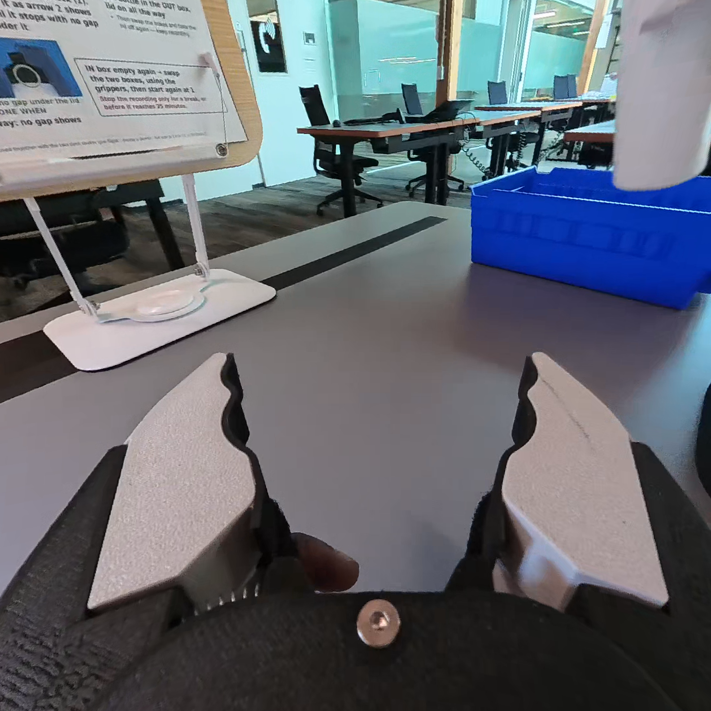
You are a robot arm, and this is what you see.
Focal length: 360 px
Report the depth value at the grey table at <371, 340>. Report lengths in millimeters. Digits only.
374
checking depth order, point <274, 15> or point <92, 321> nearer the camera?
point <92, 321>
Give me the direct distance from the blue bin at <604, 233> to point <333, 415>. Report lengths in millimeters. Digits only.
362
Which is closer: point <333, 415>, the instruction sheet at <91, 51>?
point <333, 415>
How far back from the lens is the blue bin at <604, 233> (millimeters)? Digits only.
390
From this vantage point, how far off is point <692, 255> (millimeters)? Digits only.
344
What depth would a depth sensor at the camera report for point <547, 143> (millimeters)? Digits only.
4968
From this vantage point, how far off is point <284, 50> (millimeters)? Digits only.
4702
